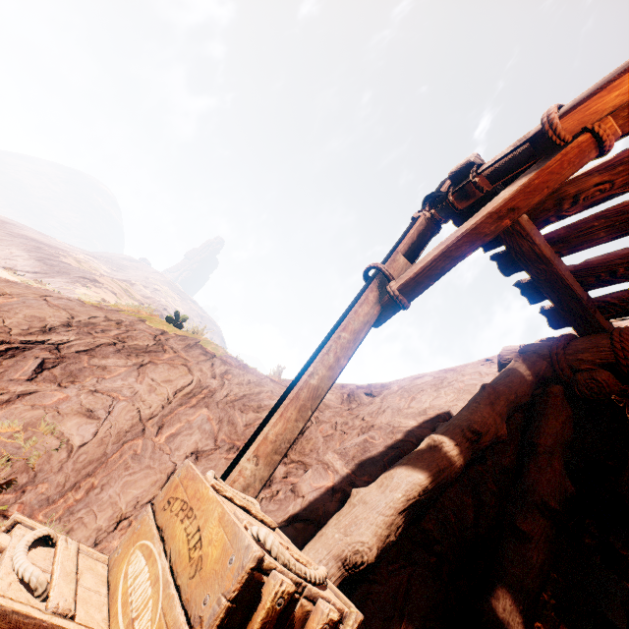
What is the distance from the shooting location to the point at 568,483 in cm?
308

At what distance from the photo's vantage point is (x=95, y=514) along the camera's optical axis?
2.64 meters

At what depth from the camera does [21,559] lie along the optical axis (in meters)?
1.32

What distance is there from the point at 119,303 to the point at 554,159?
6.22 metres

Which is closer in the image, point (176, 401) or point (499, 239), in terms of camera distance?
point (499, 239)

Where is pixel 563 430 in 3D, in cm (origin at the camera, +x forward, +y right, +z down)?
(333, 264, 123)

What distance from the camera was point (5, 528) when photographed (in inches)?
61.2

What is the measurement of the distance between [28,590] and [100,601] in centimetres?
35

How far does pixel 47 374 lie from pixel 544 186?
4.78 m

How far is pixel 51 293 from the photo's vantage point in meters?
4.49

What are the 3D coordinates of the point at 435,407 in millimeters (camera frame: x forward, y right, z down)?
(3732, 1440, 1102)

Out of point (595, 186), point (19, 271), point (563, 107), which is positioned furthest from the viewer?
point (19, 271)

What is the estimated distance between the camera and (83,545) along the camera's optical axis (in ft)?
5.71

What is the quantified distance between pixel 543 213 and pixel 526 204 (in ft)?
2.86

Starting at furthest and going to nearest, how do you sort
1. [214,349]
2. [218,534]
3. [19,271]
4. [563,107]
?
[19,271]
[214,349]
[563,107]
[218,534]

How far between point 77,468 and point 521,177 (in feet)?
14.4

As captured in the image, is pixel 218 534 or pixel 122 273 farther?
pixel 122 273

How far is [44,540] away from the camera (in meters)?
1.57

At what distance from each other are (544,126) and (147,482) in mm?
4489

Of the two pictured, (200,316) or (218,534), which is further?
(200,316)

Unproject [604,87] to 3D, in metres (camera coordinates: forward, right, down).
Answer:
(1.96, 1.81, -1.41)

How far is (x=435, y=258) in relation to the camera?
2.61 m

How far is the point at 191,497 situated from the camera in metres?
1.60
